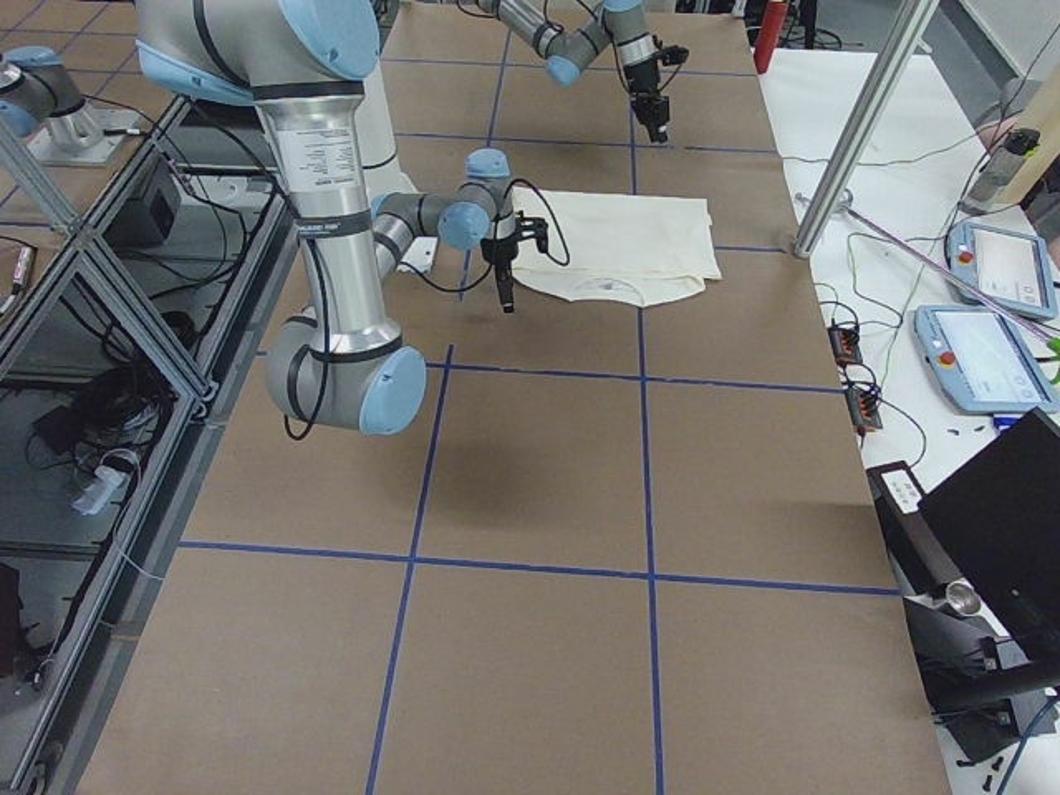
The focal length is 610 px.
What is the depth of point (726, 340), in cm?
130.2
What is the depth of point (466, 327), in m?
1.311
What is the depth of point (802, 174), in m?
1.795
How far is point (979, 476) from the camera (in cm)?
88.9
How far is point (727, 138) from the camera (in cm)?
172.4
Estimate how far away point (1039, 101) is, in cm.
154.8
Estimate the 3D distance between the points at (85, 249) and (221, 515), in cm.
97.3
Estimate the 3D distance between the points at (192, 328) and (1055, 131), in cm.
268.3
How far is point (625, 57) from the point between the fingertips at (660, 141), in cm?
20.5
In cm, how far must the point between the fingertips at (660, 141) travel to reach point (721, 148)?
33.8
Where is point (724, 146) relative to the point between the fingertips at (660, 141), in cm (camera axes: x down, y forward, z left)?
-8.6, 24.7, -23.2
